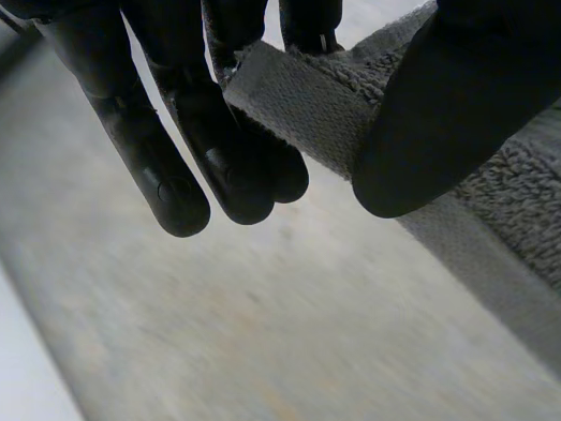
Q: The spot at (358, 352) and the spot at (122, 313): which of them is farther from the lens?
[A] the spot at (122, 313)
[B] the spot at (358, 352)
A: A
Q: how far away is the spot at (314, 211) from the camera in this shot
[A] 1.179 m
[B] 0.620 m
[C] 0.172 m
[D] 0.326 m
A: B
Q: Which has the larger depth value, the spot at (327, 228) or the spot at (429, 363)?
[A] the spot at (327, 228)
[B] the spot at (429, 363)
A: A
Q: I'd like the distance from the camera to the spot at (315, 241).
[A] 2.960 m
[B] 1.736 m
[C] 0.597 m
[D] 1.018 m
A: C
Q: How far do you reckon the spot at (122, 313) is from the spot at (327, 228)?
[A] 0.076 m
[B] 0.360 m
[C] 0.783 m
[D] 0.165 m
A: B
